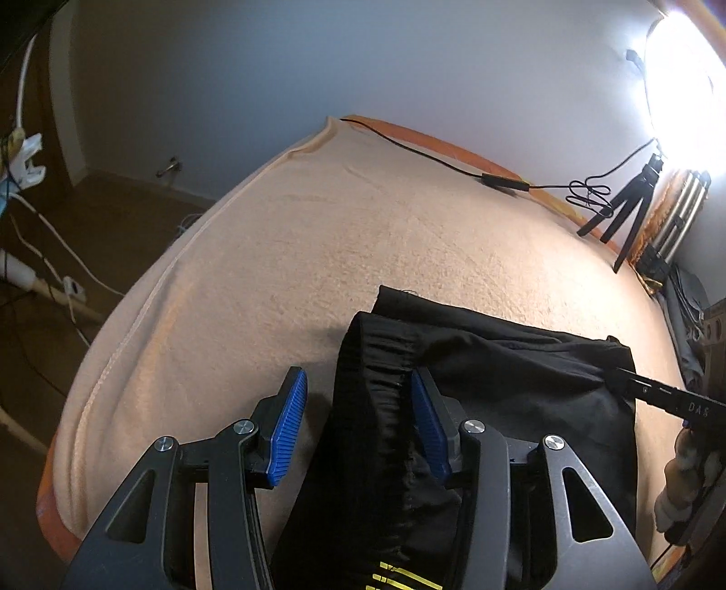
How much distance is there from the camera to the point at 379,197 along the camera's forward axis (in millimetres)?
227

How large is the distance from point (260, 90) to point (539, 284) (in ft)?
1.733

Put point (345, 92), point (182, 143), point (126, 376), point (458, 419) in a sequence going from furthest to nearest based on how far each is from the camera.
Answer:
point (182, 143)
point (345, 92)
point (126, 376)
point (458, 419)

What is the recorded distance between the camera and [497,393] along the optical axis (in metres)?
0.124

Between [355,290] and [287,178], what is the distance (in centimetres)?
13.0

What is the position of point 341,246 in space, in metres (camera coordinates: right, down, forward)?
(-0.011, -0.038, 0.183)

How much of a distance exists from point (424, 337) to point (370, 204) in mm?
132

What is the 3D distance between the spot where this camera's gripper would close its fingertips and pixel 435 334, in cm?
4.3

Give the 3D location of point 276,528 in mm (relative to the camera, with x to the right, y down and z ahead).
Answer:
(-34, 94, 84)

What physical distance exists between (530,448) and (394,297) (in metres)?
0.098

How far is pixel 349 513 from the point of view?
0.082 meters

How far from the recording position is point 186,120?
43.8 centimetres

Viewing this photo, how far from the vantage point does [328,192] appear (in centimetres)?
21.7

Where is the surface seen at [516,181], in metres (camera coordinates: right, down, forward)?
(0.205, -0.158, 0.299)

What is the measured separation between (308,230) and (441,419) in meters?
0.151

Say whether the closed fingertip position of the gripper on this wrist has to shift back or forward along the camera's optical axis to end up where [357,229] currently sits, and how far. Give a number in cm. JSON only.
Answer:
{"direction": "forward", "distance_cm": 6.5}

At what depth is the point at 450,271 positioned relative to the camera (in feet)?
0.619

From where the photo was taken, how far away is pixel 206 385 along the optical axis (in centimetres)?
11.5

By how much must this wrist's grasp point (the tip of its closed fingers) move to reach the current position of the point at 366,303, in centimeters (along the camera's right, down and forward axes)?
(0.5, -3.4, 2.9)

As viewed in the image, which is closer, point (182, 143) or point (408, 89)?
point (408, 89)

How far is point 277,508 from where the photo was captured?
9.0 centimetres

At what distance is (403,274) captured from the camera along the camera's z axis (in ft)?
0.584

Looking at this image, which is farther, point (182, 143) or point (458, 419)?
point (182, 143)

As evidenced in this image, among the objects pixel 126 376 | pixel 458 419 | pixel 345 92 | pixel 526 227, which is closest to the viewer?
pixel 458 419

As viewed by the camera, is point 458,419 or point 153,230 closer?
point 458,419

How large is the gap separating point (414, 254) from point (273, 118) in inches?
16.97

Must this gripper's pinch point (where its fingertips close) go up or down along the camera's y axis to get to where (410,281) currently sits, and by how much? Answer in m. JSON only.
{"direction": "up", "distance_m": 0.049}
